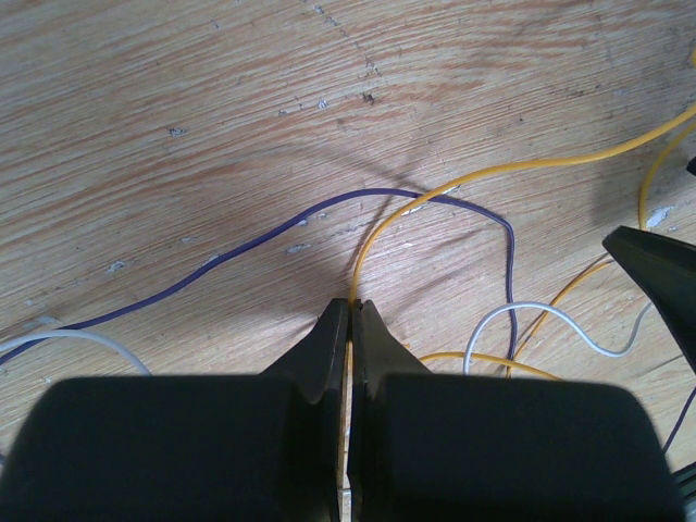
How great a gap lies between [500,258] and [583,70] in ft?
0.228

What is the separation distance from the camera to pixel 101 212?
0.379 feet

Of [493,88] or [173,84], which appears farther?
[493,88]

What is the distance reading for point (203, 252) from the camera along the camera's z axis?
13.0cm

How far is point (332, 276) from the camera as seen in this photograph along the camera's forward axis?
0.482 feet

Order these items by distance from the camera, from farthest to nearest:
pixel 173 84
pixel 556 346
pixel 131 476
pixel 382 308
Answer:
pixel 556 346 > pixel 382 308 > pixel 173 84 > pixel 131 476

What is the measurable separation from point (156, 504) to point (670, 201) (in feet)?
0.707

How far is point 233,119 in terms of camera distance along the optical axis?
0.375 feet

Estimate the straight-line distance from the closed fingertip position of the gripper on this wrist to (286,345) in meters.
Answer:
0.021

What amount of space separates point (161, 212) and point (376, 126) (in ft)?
0.221

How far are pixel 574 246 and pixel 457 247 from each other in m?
0.056

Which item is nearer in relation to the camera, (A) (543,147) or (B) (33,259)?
(B) (33,259)

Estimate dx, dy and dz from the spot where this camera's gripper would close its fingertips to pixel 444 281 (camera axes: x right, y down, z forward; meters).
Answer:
(0.043, -0.011, 0.013)

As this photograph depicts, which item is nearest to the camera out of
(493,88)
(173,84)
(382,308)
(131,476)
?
(131,476)

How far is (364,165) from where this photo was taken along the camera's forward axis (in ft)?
0.432

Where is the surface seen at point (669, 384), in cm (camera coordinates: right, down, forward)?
(19.2, 7.3, 25.2)

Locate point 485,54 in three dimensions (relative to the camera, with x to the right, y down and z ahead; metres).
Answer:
(0.041, -0.062, 0.126)

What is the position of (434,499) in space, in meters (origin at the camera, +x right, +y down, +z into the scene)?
(0.006, 0.016, 0.029)

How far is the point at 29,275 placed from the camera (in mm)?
118

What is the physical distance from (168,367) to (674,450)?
34.5 centimetres

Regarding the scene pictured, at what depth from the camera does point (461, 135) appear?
5.36 inches

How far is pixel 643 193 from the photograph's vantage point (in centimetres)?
17.0

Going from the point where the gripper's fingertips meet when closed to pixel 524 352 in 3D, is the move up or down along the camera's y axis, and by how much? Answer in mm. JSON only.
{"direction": "down", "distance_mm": 24}

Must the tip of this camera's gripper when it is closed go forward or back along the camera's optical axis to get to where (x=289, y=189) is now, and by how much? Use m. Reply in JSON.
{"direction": "back", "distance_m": 0.021}

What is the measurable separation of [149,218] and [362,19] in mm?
80

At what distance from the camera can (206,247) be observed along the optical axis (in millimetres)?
129
